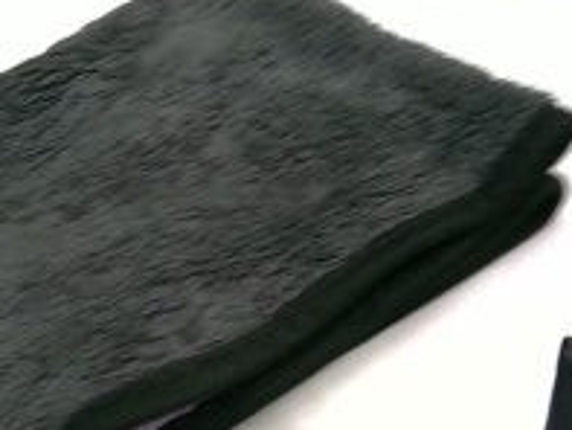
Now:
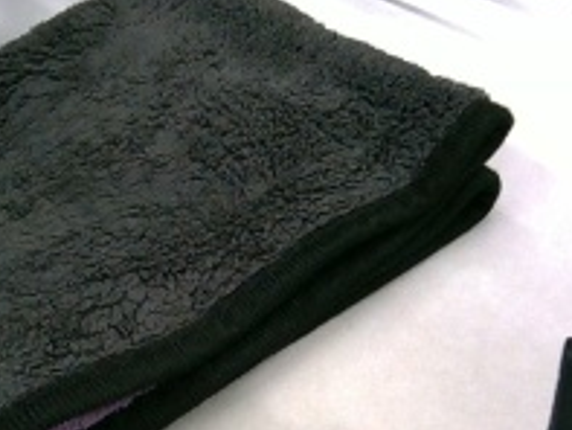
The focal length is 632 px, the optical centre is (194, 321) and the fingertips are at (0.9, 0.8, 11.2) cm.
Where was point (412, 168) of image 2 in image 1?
[479, 172]
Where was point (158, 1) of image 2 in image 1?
out of view
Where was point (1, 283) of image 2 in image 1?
[60, 285]
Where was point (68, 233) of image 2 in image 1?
[125, 236]
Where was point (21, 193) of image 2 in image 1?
[77, 193]
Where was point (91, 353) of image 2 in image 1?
[157, 357]
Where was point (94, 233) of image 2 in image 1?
[152, 236]
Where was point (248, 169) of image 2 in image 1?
[307, 172]
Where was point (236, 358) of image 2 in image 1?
[300, 364]
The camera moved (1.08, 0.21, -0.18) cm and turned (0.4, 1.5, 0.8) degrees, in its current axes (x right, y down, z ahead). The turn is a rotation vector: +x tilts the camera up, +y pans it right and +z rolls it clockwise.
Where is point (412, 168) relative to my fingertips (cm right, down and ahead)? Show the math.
Same point in image 1: (479, 172)
Lens distortion: small
Without the rotation = (479, 172) rotated by (-0.4, -1.5, -0.8) degrees = (457, 175)
Shift in x = 457 - 412 = 45 px
Pixels from centre = 457 - 194 = 263 px
Depth = (focal length * move right - pixels from centre * move ahead) / shift = (632 * 1.08 - 263 * (-0.18)) / 45 = (682.56 - (-47.34)) / 45 = 729.9 / 45 = 16.2 cm
Right of the camera = (x - centre x) * depth / focal length = (412 - 194) * 16.2 / 632 = 5.6 cm
Down from the camera = (y - centre y) * depth / focal length = (168 - 321) * 16.2 / 632 = -3.9 cm
Offset = (right, down, depth) - fingertips = (5.6, -3.9, 16.2) - (0.9, 0.8, 11.2) = (4.7, -4.7, 5.0) cm
Between the fingers? no
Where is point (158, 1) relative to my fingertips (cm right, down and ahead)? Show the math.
Same point in image 1: out of view, so can't triangulate
Depth ~ 21.6 cm
Right of the camera = (x - centre x) * depth / focal length = (158 - 194) * 21.6 / 632 = -1.2 cm
Down from the camera = (y - centre y) * depth / focal length = (1 - 321) * 21.6 / 632 = -10.9 cm
Offset = (right, down, depth) - fingertips = (-1.2, -10.9, 21.6) - (0.9, 0.8, 11.2) = (-2.1, -11.7, 10.4) cm
Between the fingers? no
